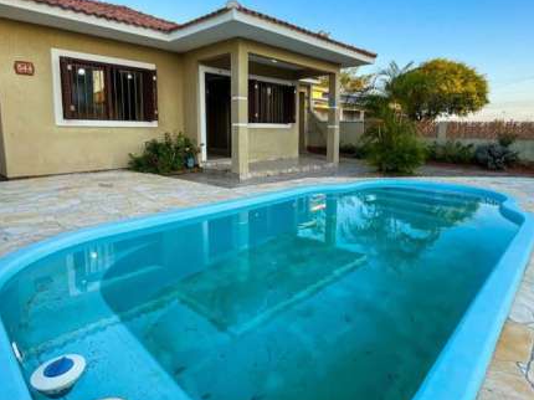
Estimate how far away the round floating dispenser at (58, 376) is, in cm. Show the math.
Endpoints: (33, 389), (85, 358)
True span ≈ 32.8 cm
Span in pixels = √((85 - 33)² + (389 - 358)²) = 61 px
Focal length ≈ 330 px
Distance = focal length · true span / span in pixels = 330 · 32.8 / 61 = 177.4 cm
